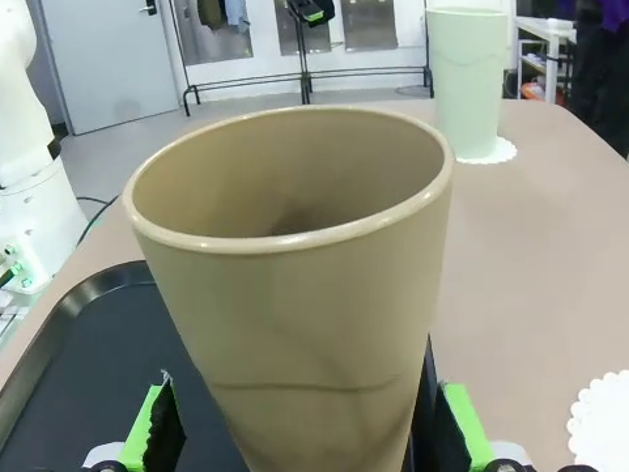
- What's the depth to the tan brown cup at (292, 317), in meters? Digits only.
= 0.096
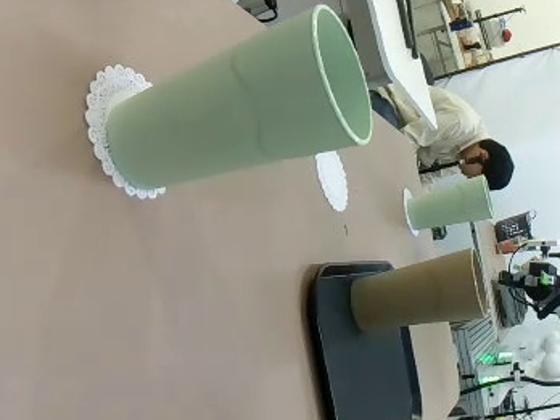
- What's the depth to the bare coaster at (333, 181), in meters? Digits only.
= 0.755
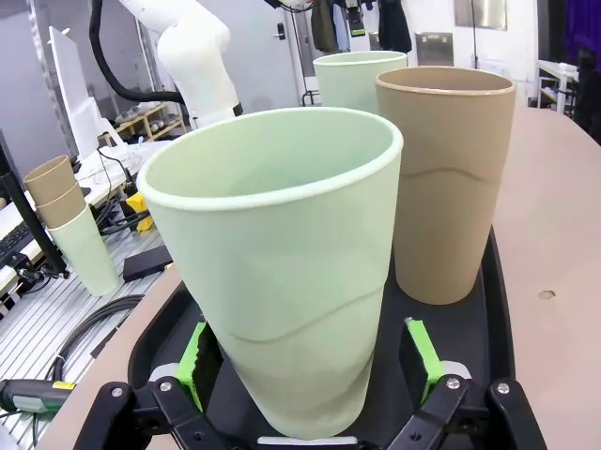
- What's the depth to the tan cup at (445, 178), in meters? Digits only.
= 0.173
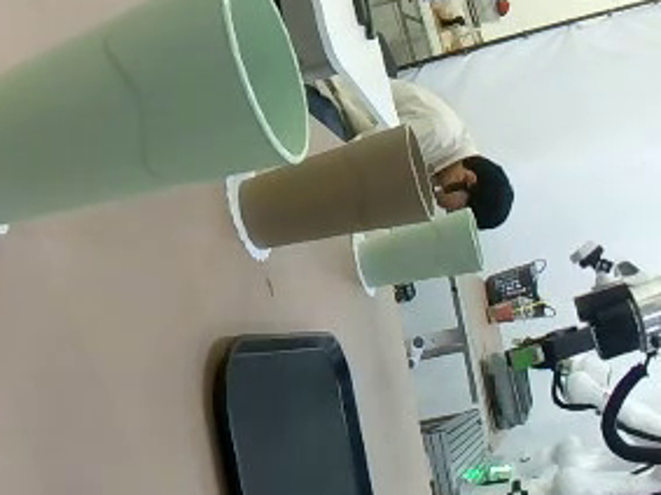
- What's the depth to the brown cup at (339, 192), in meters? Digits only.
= 0.703
